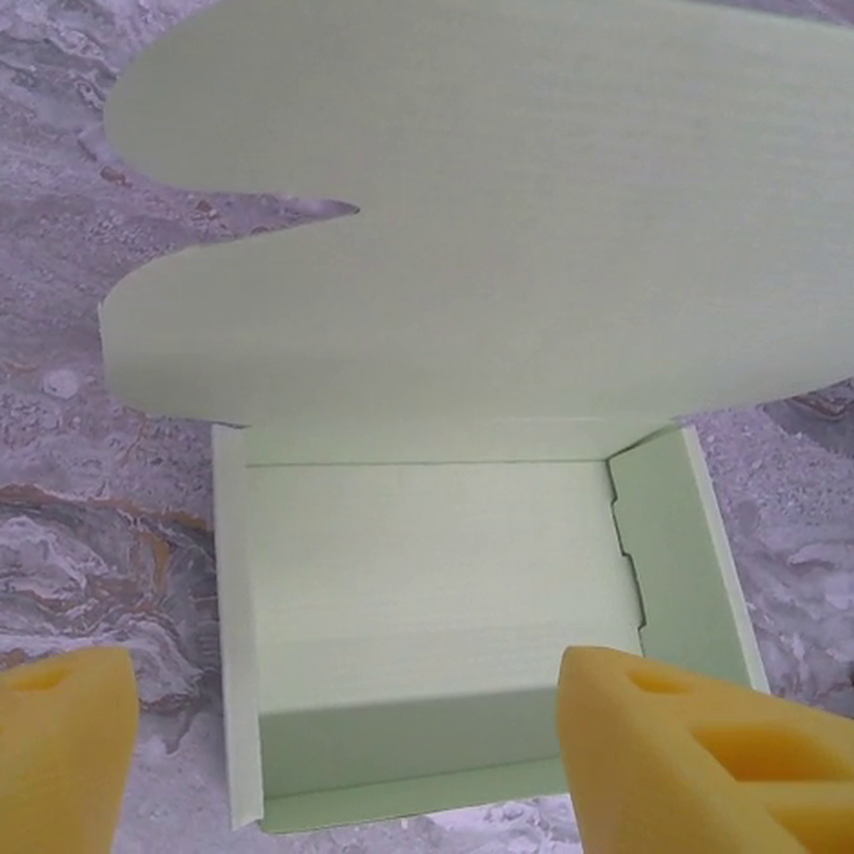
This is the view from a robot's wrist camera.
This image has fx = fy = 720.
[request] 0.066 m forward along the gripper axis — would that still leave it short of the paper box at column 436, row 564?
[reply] yep
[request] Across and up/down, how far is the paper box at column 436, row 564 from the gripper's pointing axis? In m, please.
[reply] 0.031 m right, 0.077 m down.
